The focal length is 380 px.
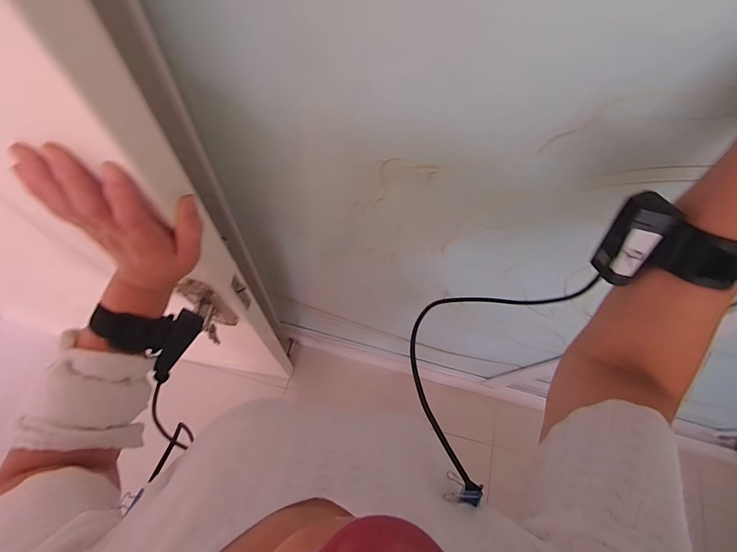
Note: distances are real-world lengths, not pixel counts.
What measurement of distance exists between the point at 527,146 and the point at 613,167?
13.0 cm

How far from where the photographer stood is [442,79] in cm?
59.9

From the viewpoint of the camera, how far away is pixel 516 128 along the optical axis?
55.9 centimetres

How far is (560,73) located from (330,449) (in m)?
0.539

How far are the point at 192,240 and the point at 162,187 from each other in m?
0.054

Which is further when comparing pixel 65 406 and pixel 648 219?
pixel 65 406

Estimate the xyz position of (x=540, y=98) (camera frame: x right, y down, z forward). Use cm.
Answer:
(23.8, -24.6, 52.8)

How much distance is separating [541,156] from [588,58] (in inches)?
4.89

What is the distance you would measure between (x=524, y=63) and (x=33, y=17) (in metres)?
0.546

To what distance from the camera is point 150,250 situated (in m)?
0.329

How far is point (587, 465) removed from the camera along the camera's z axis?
0.262 m

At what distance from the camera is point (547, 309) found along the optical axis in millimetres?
682

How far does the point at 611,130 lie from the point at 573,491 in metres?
0.406

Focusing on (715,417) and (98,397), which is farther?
(715,417)

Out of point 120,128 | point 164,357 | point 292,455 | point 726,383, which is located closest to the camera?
point 120,128

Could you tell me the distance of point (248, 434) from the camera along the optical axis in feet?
1.128

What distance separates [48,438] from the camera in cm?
33.8

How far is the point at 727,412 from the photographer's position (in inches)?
43.20

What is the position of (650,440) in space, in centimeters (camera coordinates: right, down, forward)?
(19.6, 11.4, 26.4)

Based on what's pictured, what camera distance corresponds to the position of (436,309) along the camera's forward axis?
0.884m

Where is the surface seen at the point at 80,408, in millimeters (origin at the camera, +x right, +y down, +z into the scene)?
(-265, 122, 350)

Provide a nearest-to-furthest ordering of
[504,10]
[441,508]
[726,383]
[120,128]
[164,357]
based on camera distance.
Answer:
[120,128] → [441,508] → [164,357] → [504,10] → [726,383]

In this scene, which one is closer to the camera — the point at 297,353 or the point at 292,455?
the point at 292,455
